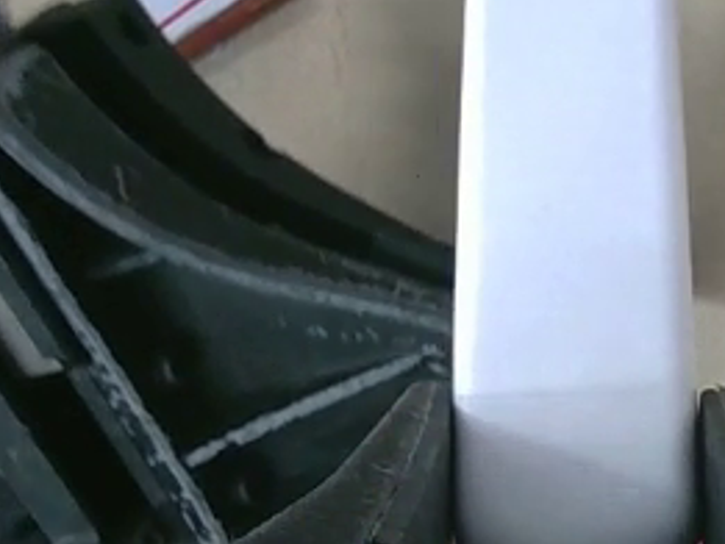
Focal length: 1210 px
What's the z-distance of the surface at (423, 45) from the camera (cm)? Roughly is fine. Roughly 29 cm from the viewpoint.
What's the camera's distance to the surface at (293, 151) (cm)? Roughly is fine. It's about 34 cm away.
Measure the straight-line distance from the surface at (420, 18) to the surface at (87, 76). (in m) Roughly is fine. ~0.08 m
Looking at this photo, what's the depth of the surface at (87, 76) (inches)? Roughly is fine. I'd estimate 9 in.
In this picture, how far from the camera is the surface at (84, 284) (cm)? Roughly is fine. The camera is 22 cm from the surface at (84, 284).
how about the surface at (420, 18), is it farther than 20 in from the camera No
